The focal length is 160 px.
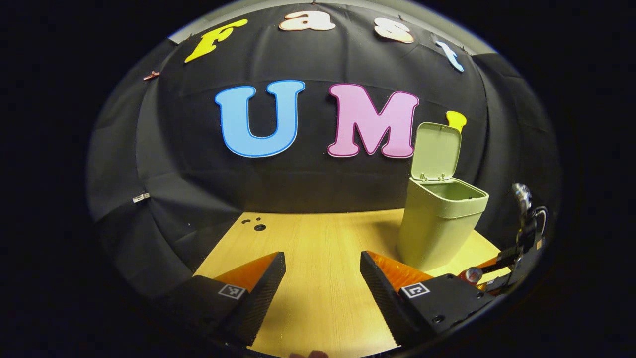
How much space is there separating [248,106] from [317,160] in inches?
12.93

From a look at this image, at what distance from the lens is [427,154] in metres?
0.394

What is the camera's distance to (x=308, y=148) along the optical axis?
53.7cm

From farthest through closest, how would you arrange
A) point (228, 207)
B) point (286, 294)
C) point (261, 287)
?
point (228, 207)
point (286, 294)
point (261, 287)

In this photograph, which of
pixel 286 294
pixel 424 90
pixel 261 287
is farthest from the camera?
pixel 424 90

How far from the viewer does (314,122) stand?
0.485 metres

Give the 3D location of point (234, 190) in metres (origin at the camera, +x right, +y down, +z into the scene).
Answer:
(-0.356, 0.027, 0.603)

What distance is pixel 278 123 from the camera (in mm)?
467

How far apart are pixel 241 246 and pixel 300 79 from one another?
0.691 m

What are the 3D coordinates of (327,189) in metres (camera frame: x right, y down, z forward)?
(0.031, 0.022, 0.635)

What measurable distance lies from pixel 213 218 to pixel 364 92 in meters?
0.884

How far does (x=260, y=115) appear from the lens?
450 mm

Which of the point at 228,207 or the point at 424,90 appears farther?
the point at 228,207

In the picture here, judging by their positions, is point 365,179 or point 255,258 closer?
point 255,258

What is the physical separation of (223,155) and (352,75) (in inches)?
22.02

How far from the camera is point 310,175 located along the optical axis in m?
0.598

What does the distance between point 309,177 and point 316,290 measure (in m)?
0.441

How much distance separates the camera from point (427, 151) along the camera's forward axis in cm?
39.1

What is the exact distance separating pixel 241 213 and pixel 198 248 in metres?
0.315

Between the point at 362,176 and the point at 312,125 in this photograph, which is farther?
the point at 362,176

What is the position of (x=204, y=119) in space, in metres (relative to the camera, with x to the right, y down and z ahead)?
(-0.424, -0.273, 0.427)

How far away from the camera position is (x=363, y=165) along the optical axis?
1.933ft

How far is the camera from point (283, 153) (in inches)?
21.23
